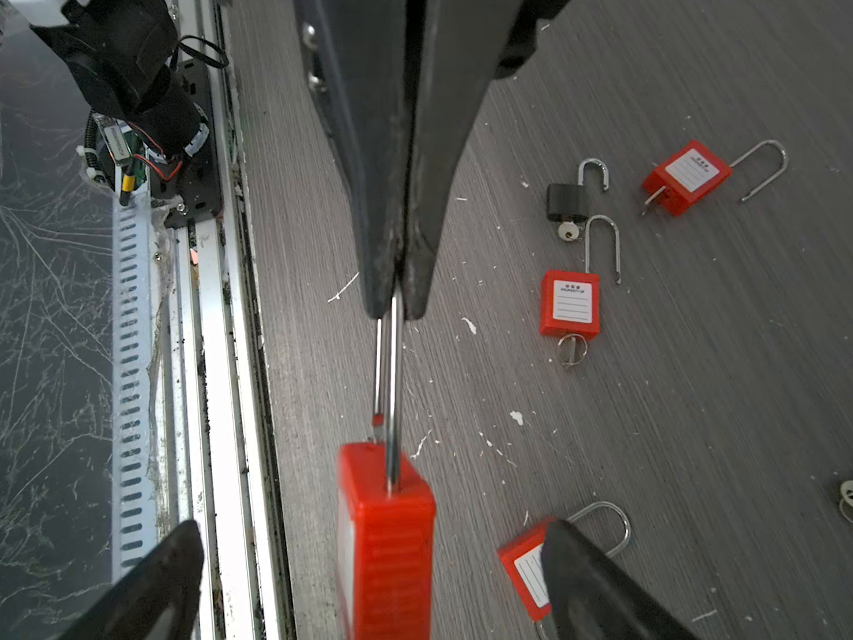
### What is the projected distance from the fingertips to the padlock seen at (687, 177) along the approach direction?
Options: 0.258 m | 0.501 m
0.258 m

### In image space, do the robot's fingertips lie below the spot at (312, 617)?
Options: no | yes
no

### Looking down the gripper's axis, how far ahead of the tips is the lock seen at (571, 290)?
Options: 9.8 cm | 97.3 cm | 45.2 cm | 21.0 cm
21.0 cm

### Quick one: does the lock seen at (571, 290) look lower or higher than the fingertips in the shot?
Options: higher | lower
higher

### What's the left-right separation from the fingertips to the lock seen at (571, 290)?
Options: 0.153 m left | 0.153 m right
0.153 m right

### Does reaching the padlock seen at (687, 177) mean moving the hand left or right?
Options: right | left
right

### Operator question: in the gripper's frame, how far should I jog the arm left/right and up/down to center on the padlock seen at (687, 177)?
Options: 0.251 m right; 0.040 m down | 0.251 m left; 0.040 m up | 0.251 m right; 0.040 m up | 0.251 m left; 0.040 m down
0.251 m right; 0.040 m up

